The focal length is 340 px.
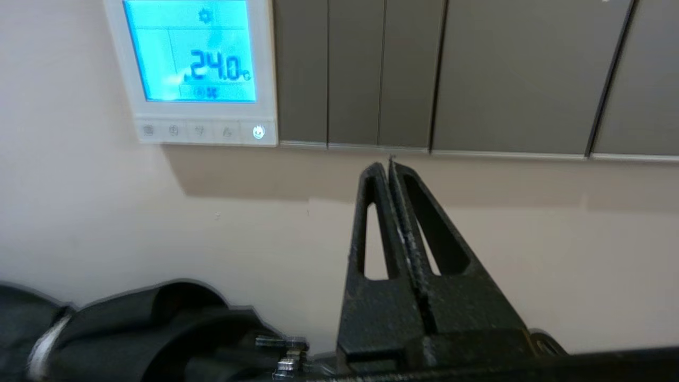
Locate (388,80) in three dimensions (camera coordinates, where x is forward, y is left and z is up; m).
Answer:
(0.175, -0.024, 0.058)

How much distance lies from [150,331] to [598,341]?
12.16 inches

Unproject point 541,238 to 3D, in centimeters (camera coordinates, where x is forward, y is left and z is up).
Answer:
(22.1, -13.0, -2.9)

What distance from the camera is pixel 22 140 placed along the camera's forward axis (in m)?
0.225

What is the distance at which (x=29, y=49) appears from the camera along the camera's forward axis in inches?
7.88

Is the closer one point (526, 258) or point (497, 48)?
point (497, 48)

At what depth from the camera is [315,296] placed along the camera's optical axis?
25.6 cm

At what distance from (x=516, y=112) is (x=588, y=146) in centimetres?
4.4

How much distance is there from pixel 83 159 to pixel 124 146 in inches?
1.35

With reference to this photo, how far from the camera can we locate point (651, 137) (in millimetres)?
176

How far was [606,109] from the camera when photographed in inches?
6.80

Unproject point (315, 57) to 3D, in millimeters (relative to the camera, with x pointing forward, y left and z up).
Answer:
(174, 13, 70)

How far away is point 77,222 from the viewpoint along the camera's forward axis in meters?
0.249

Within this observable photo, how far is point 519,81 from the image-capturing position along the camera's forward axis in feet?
0.561

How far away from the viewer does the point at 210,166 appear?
0.221 metres

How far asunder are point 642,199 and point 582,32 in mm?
114

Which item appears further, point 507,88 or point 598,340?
point 598,340

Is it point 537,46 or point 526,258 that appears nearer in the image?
point 537,46

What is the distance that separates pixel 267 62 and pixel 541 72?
0.453 feet

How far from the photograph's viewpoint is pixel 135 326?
209 millimetres

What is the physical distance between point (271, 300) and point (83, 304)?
0.163 metres
